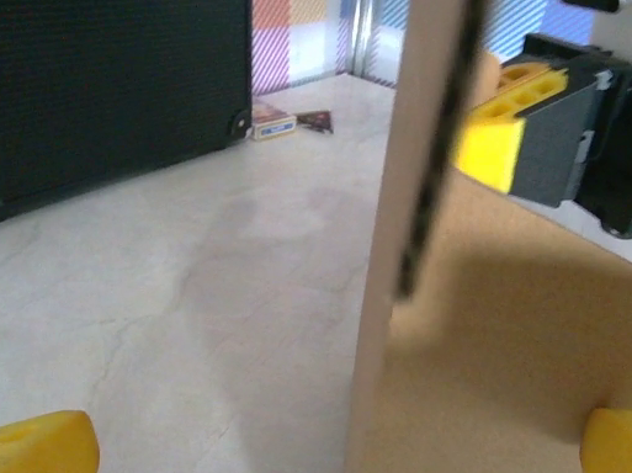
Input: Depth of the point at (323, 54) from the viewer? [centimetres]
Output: 82.4 centimetres
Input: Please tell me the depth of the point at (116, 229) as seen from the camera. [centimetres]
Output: 39.8 centimetres
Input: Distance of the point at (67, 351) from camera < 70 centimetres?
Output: yes
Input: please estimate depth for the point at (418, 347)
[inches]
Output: 3.6 inches
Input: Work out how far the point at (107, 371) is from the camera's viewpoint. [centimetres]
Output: 28.0 centimetres
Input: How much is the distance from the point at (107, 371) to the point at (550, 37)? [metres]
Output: 0.301 metres
